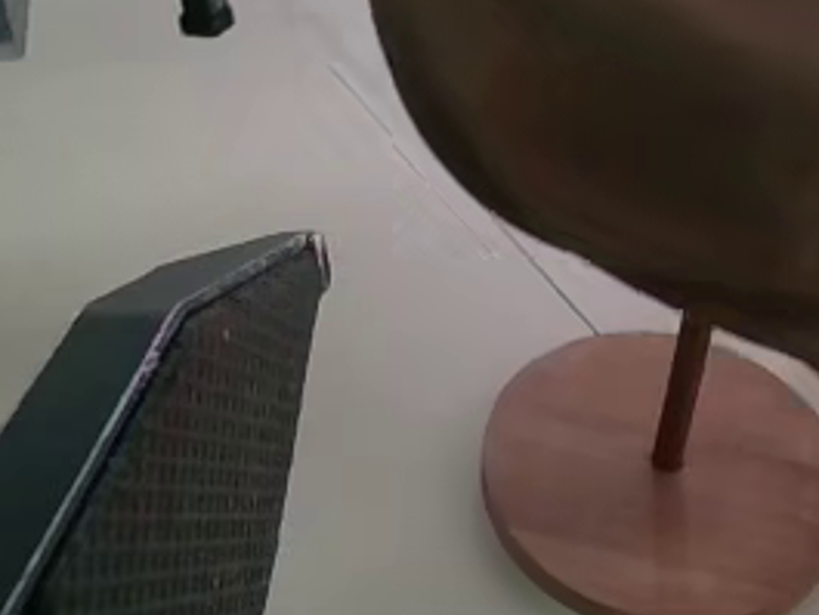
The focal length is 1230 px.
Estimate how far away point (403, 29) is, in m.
0.285
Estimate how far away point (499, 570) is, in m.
0.434
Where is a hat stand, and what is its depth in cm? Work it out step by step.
Pixel: (662, 486)
Endpoints: (520, 375), (804, 593)
Size in the image = √((804 − 520)² + (593 − 375)²) = 358 px
Actual size ≈ 14.0 cm
Depth = focal length × actual size / size in the image = 1230 × 14.0 / 358 = 48.1 cm
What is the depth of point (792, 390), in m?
0.503
